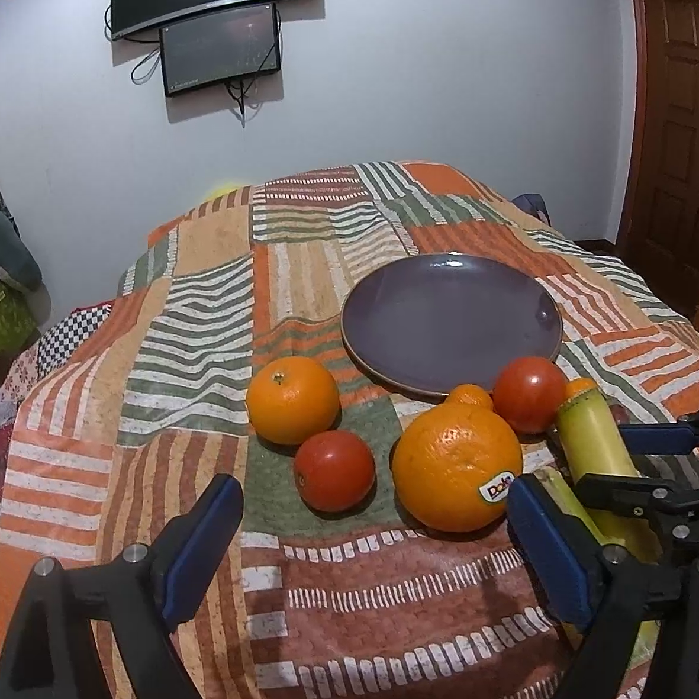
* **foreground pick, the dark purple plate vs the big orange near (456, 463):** the big orange
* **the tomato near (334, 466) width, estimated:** 4.4 cm
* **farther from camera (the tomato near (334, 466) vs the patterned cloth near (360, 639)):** the tomato
